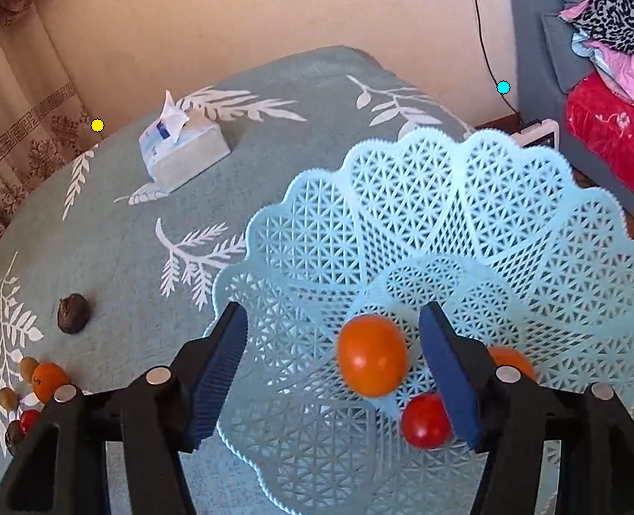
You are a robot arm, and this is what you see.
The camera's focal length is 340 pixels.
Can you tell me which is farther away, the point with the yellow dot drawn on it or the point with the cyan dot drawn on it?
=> the point with the cyan dot drawn on it
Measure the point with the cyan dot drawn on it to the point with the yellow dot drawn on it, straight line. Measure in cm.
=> 168.0 cm
